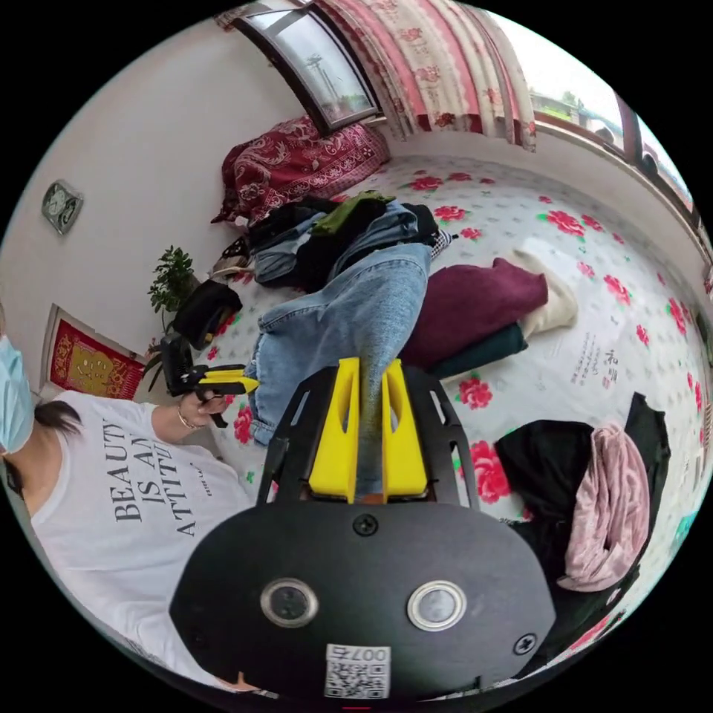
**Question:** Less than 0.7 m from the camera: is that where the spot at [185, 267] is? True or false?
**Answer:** False

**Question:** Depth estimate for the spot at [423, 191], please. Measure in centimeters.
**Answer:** About 97.5 cm

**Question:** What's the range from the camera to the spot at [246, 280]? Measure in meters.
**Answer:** About 1.228 m

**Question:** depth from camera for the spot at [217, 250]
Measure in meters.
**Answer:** About 1.462 m

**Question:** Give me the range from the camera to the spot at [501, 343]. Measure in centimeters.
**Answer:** About 43.7 cm

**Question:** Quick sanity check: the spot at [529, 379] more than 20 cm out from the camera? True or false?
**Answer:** True

